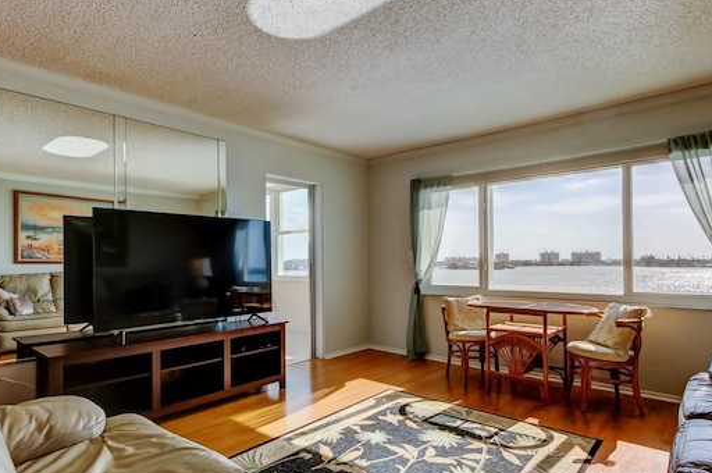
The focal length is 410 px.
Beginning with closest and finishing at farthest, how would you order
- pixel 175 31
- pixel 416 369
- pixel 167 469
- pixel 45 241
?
pixel 167 469 < pixel 175 31 < pixel 45 241 < pixel 416 369

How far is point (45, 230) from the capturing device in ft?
9.28

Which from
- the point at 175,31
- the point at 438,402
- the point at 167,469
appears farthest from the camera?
the point at 438,402

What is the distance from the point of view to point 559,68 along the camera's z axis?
3038 millimetres

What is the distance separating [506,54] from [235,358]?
3143mm

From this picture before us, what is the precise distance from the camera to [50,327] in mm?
2865

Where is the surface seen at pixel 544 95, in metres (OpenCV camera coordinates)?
(1.55, -1.17, 3.52)

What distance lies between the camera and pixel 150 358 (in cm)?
294

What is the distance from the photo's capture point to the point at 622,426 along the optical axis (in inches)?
116

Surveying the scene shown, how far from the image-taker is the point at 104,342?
9.41ft

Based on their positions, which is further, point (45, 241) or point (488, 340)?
point (488, 340)

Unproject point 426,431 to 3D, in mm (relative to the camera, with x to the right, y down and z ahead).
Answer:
(471, 1326, 2808)

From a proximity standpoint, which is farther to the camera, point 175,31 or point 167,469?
point 175,31

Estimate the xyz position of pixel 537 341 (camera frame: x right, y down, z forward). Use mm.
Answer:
(1542, 899, 3596)

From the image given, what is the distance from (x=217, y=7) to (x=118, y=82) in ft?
4.45

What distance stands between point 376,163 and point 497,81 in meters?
2.53

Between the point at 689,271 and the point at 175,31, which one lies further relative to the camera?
the point at 689,271

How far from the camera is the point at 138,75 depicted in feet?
9.64

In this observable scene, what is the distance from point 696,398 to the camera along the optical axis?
86.3 inches

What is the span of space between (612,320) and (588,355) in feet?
1.31

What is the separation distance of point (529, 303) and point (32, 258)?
408cm

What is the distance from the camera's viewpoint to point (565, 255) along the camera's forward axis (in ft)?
13.6

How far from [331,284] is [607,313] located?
285 centimetres
